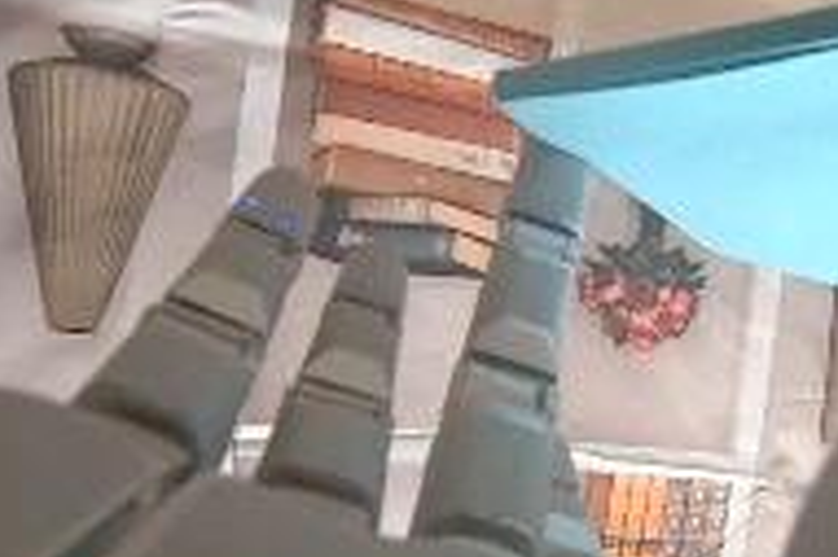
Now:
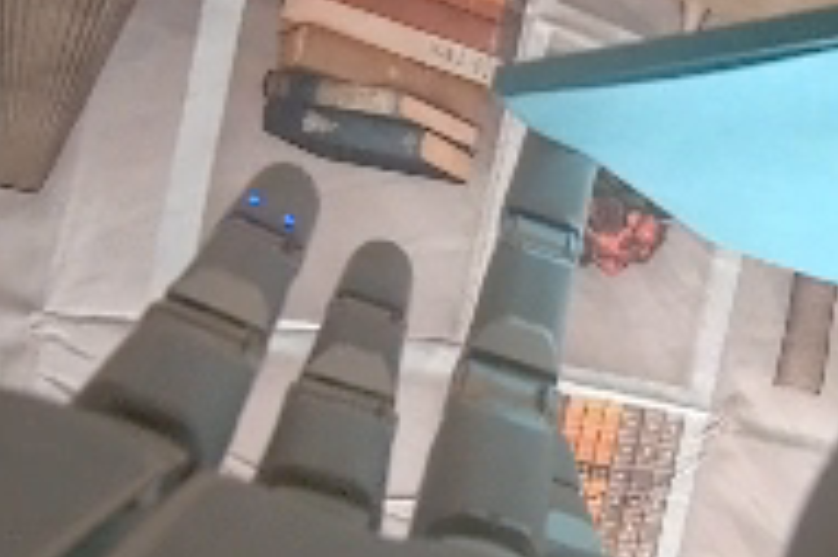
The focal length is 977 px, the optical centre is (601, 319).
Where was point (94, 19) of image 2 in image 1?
[137, 164]
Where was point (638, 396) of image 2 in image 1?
[683, 469]
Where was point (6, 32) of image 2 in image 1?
[57, 187]
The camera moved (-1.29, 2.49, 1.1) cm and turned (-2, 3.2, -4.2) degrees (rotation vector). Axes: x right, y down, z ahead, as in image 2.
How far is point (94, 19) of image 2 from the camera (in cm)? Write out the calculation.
Match in image 1: (137, 164)
Lens distortion: small, but non-square pixels can throw off triangulation
Depth ~ 45.2 cm
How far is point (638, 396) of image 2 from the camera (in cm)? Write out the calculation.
Match in image 1: (683, 469)
Lens distortion: small, but non-square pixels can throw off triangulation
Depth ~ 66.1 cm
